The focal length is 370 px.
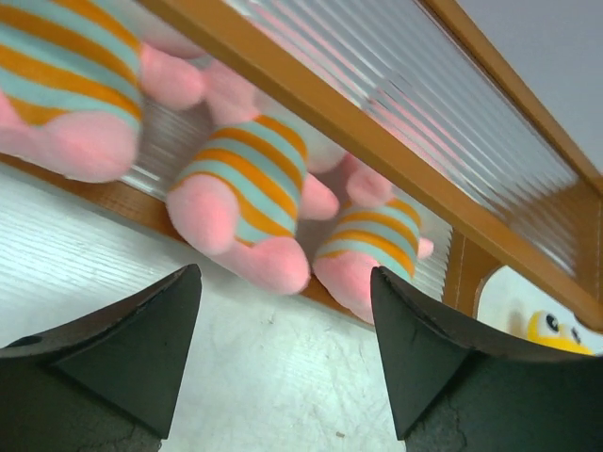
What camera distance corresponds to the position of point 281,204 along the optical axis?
22.1cm

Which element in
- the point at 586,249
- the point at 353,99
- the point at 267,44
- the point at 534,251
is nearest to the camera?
the point at 267,44

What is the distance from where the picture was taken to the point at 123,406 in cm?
8.5

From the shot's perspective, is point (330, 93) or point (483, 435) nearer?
point (483, 435)

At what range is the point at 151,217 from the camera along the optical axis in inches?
9.53

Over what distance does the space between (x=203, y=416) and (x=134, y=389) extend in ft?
0.658

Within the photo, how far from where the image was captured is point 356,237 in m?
0.257

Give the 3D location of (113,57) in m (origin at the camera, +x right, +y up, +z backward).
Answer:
(-0.091, 0.085, -0.180)

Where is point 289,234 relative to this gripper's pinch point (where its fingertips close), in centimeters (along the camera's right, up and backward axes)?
(-0.1, 1.5, -8.4)

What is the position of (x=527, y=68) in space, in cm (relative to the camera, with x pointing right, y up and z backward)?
(19.4, 13.8, -31.1)

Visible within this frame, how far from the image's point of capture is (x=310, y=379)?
0.318 meters

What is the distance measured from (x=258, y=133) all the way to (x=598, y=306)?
300 mm

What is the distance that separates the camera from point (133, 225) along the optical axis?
0.845ft

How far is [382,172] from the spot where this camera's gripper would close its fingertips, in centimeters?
7.1

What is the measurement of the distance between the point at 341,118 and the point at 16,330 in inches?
8.60

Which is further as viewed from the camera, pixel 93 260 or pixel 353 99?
pixel 93 260

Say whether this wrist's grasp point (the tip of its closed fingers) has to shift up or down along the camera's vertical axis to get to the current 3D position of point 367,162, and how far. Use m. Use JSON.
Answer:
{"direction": "up", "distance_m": 0.049}

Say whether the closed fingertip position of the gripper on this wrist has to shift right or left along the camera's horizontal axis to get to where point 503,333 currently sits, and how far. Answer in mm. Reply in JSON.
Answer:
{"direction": "right", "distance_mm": 50}

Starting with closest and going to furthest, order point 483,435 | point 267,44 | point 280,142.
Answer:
1. point 483,435
2. point 267,44
3. point 280,142

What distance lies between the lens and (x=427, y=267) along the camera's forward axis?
1.385 feet

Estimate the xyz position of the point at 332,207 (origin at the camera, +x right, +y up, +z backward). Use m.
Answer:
(0.024, 0.016, -0.270)

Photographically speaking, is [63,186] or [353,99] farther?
[63,186]

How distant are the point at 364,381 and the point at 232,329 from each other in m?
0.147

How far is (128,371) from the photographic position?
0.286ft

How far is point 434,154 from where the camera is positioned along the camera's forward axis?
0.210m

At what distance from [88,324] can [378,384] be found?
328mm

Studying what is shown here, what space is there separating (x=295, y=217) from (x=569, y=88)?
280 mm
